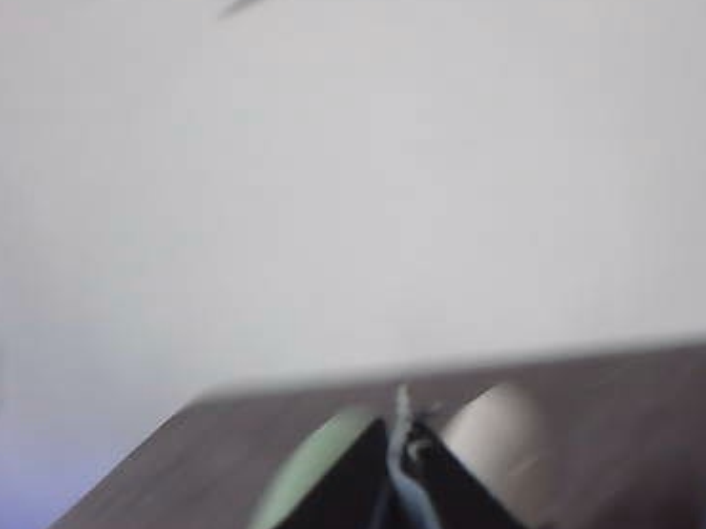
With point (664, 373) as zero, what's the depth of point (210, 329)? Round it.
About 0.32 meters further away.
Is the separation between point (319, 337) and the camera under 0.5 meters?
No.
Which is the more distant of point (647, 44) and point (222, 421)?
Point (222, 421) is the more distant one.
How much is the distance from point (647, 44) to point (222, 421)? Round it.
~0.70 meters
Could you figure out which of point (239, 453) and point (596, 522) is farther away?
Point (239, 453).
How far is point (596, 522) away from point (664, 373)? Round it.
That's roughly 0.21 meters.
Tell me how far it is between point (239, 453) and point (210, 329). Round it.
About 0.18 meters apart.
